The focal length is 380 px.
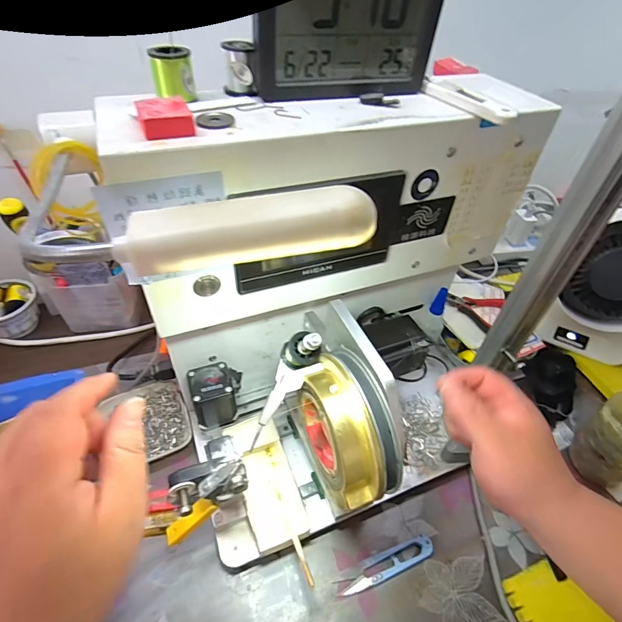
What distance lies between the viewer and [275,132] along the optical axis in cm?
24.5

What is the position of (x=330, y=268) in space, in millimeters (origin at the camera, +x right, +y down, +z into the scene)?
(16, -36, 328)

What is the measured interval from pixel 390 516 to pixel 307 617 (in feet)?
0.404

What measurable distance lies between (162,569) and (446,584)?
0.896 feet

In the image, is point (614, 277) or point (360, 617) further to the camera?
point (614, 277)

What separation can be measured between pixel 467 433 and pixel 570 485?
0.074 meters

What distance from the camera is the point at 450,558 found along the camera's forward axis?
38.7 cm

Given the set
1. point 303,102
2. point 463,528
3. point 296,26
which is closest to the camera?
point 296,26

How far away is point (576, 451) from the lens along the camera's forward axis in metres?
0.447

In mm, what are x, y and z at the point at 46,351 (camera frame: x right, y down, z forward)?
(-367, 57, 534)

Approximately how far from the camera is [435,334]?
0.508m

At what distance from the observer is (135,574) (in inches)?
14.20

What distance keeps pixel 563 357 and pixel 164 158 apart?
1.844 feet

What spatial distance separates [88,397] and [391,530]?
344mm

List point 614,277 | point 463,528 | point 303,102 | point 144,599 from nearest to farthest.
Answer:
1. point 303,102
2. point 144,599
3. point 463,528
4. point 614,277

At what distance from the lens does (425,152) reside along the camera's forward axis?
0.291 metres

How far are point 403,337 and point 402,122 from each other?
0.742ft

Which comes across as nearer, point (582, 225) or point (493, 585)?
point (582, 225)

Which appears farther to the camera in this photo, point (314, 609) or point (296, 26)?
point (314, 609)

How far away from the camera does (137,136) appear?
0.224 metres

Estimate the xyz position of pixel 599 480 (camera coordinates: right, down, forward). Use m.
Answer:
(0.322, 0.190, 0.429)

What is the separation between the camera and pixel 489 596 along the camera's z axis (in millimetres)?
366

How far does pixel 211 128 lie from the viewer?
0.797 ft
